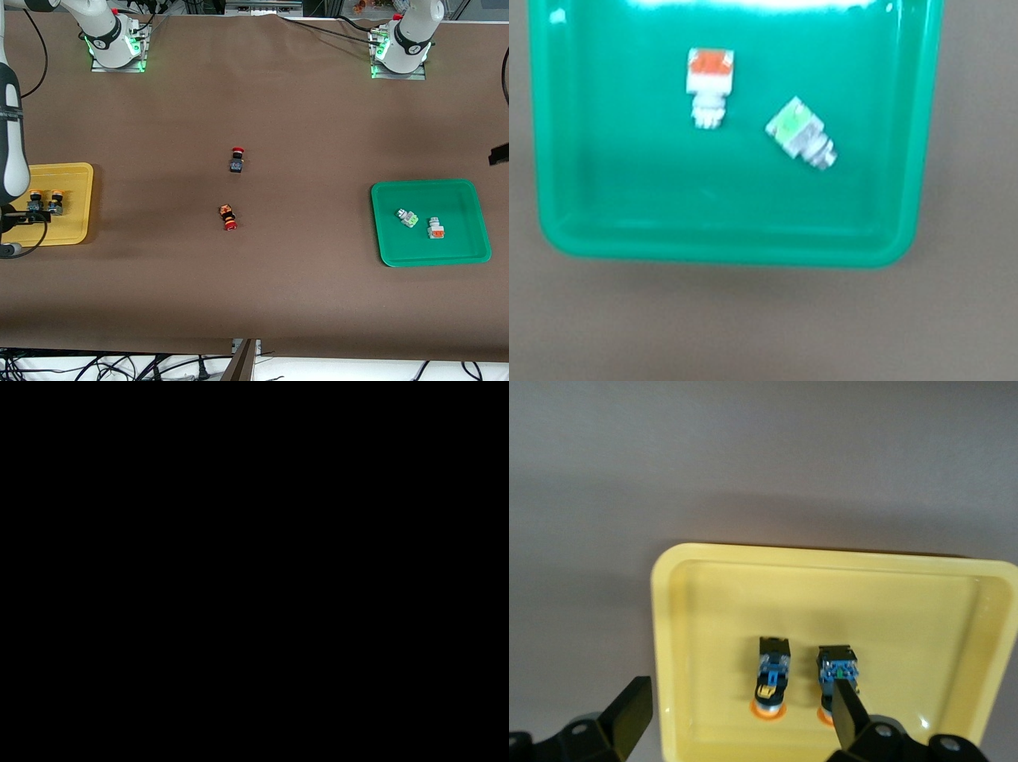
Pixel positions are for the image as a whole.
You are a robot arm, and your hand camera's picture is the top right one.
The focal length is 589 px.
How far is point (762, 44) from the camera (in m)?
0.501
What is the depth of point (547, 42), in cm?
48.3
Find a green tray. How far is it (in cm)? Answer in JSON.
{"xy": [574, 152], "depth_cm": 52.8}
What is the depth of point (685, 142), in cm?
52.6
